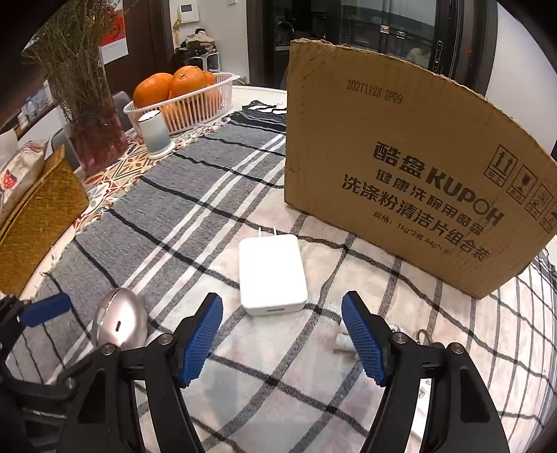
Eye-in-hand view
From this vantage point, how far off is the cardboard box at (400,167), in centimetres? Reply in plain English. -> The cardboard box at (400,167) appears at a camera distance of 11.6 centimetres.
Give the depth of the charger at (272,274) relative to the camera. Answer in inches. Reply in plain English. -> From the lens, the charger at (272,274) is about 5.7 inches away.
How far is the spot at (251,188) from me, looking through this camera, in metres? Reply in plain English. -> In camera coordinates, the spot at (251,188) has a depth of 0.230 metres.
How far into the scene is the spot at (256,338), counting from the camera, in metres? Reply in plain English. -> The spot at (256,338) sits 0.139 metres from the camera.
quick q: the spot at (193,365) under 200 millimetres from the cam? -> yes
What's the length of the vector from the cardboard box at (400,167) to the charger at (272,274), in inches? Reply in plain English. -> The direct distance between the cardboard box at (400,167) and the charger at (272,274) works out to 4.4 inches.
